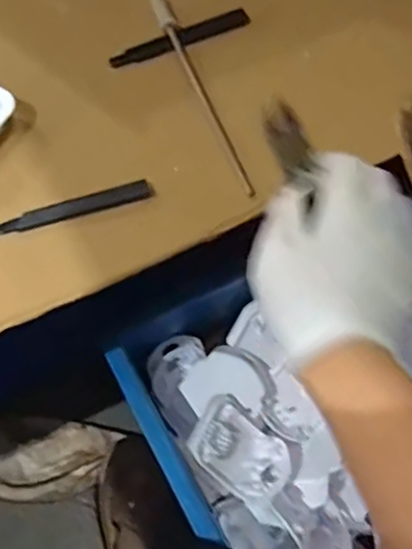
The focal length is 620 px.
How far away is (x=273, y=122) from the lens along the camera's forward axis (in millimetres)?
338

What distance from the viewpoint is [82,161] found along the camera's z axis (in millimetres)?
539

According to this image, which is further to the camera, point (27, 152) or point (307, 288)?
point (27, 152)

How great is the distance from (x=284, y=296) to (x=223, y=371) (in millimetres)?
368

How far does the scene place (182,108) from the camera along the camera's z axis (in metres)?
0.559

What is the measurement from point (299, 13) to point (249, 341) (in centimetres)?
37.0

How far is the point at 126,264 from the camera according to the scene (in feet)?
1.670

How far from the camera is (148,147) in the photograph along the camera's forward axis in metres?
0.546

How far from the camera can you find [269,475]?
665mm

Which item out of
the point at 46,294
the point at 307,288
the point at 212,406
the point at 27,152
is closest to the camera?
the point at 307,288

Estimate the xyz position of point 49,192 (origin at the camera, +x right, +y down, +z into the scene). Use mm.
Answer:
(-136, -72, 529)

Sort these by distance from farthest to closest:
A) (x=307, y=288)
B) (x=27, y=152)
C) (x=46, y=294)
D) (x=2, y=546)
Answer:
1. (x=2, y=546)
2. (x=27, y=152)
3. (x=46, y=294)
4. (x=307, y=288)

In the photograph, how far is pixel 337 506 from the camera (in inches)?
28.46

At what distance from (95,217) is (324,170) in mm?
233

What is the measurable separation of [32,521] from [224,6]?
66.9cm

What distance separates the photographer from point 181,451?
636 millimetres

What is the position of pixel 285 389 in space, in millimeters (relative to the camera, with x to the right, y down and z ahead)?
(94, 135, 736)

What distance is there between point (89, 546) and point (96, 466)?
0.097m

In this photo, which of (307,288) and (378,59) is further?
(378,59)

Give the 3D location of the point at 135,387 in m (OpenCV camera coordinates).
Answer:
(-0.074, 0.118, 0.643)

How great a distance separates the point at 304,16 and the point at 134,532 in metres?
0.586

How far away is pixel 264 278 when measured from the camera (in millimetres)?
359

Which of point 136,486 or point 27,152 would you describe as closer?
point 27,152
